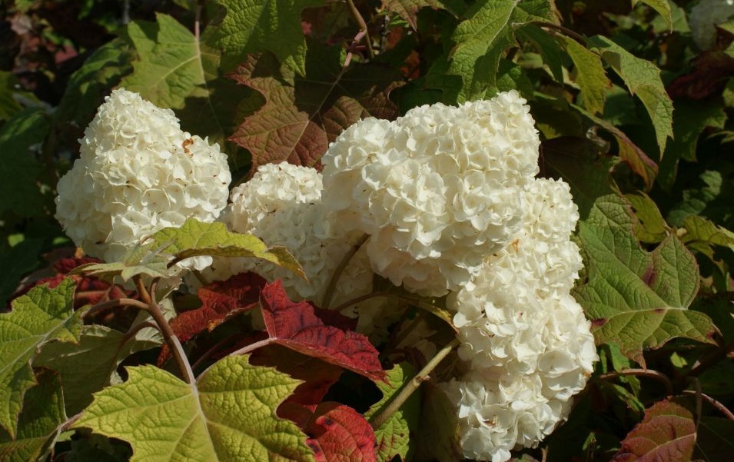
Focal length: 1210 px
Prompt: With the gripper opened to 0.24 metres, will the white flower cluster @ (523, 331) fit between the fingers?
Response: Yes

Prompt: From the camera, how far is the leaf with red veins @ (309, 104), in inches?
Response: 46.6 inches

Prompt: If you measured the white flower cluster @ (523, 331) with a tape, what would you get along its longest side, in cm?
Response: 22.1 centimetres

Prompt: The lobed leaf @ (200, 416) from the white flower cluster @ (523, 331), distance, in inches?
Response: 10.0 inches

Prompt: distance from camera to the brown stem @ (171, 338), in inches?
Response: 35.4 inches

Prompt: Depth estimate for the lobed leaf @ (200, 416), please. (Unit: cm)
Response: 85.3 centimetres

